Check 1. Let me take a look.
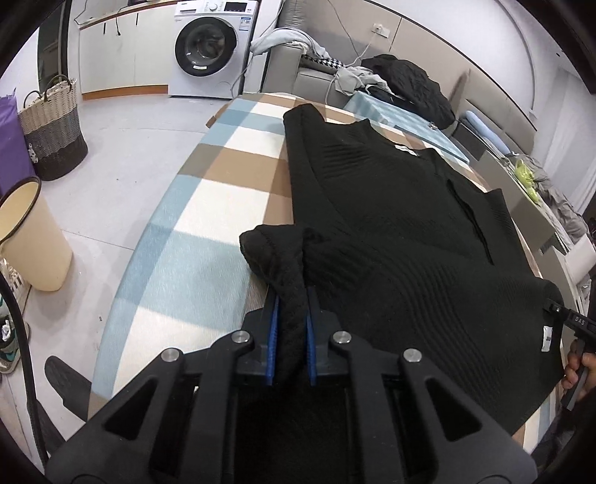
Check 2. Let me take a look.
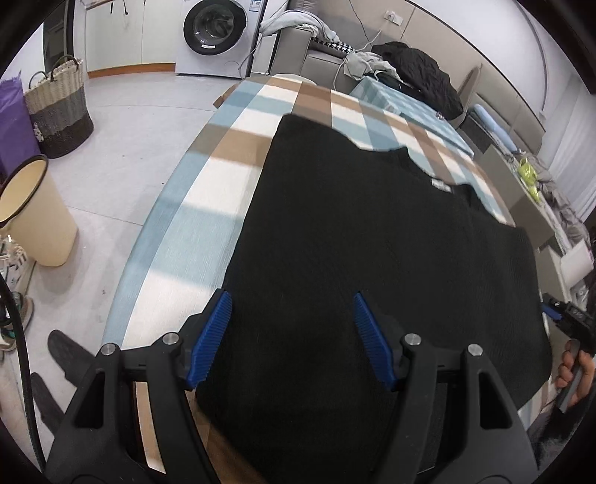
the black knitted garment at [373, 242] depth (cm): 18.3
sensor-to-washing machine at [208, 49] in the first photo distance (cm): 108.5
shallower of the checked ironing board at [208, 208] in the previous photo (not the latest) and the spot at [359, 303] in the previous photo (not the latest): spot at [359, 303] in the previous photo (not the latest)
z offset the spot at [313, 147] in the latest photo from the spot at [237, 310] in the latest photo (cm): 10.4
